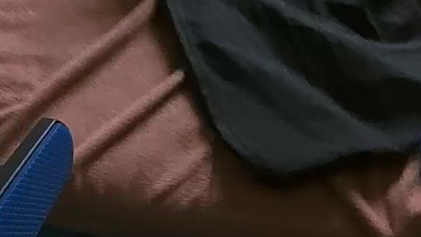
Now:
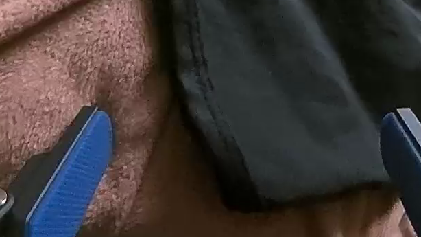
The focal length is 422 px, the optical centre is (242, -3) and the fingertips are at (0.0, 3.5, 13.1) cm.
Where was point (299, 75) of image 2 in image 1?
[294, 109]
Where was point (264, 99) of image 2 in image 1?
[271, 126]
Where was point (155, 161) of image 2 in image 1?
[215, 168]
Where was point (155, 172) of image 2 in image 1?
[217, 173]
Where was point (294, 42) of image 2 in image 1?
[286, 93]
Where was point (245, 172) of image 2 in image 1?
[264, 161]
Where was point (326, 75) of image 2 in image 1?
[316, 105]
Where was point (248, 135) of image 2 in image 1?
[263, 145]
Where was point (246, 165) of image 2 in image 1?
[264, 158]
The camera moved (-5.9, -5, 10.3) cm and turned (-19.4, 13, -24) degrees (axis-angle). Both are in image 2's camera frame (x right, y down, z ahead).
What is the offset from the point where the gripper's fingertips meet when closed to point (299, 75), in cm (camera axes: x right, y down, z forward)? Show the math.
In image 1: (294, 109)
Lens distortion: small
With the camera's turn undone = (294, 109) rotated by (19.4, -13, 24) degrees = (180, -42)
Shift in x = 180 - 299 = -119 px
Pixels from centre = 180 - 242 = -62 px
Depth = (focal length × move right - pixels from centre × move ahead) / shift = (422 × (-5.9) - (-62) × 10.3) / (-119) = (-2489.8 - (-638.6)) / (-119) = -1851.2 / (-119) = 15.6 cm
Right of the camera = (x - centre x) × depth / focal length = (299 - 242) × 15.6 / 422 = 2.1 cm
Down from the camera = (y - centre y) × depth / focal length = (75 - (-3)) × 15.6 / 422 = 2.9 cm
Offset = (right, down, depth) - fingertips = (2.1, 2.9, 15.6) - (0.0, 3.5, 13.1) = (2.1, -0.6, 2.5) cm
Would the fingertips close on that exact spot? no
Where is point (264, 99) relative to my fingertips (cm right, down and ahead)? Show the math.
In image 1: (271, 126)
Lens distortion: small
With the camera's turn undone = (271, 126) rotated by (19.4, -13, 24) degrees = (153, -35)
Shift in y = -35 - 99 = -134 px
Pixels from centre = -35 - (-3) = -32 px
Depth = (focal length × move down - pixels from centre × move ahead) / shift = (422 × (-5) - (-32) × 10.3) / (-134) = (-2110 - (-329.6)) / (-134) = -1780.4 / (-134) = 13.3 cm
Right of the camera = (x - centre x) × depth / focal length = (264 - 242) × 13.3 / 422 = 0.7 cm
Down from the camera = (y - centre y) × depth / focal length = (99 - (-3)) × 13.3 / 422 = 3.2 cm
Offset = (right, down, depth) - fingertips = (0.7, 3.2, 13.3) - (0.0, 3.5, 13.1) = (0.7, -0.3, 0.2) cm
Would the fingertips close on that exact spot? yes
